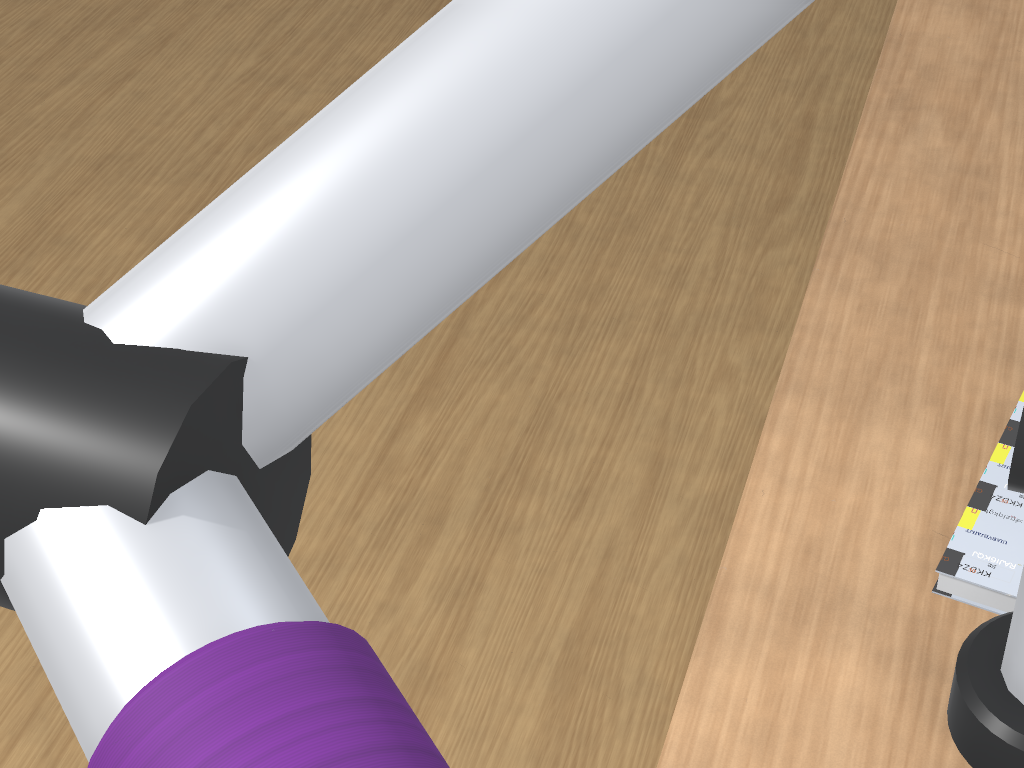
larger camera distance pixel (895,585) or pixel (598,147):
Pixel (895,585)
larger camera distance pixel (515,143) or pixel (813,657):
Pixel (813,657)
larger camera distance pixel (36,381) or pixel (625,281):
Pixel (625,281)
